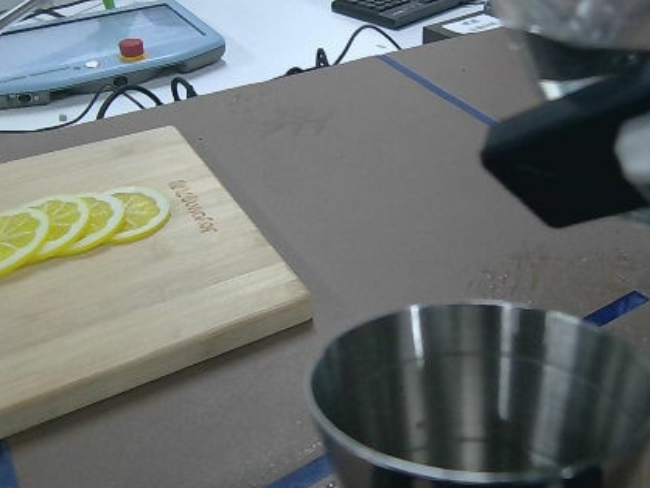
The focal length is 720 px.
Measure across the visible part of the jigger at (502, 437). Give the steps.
Real size: about 4.4 cm
Endpoints: (324, 437), (649, 437)
Apparent size = 649 - 324 = 325 px
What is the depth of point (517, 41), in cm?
11.1
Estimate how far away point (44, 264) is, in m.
0.402
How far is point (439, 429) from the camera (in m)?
0.140
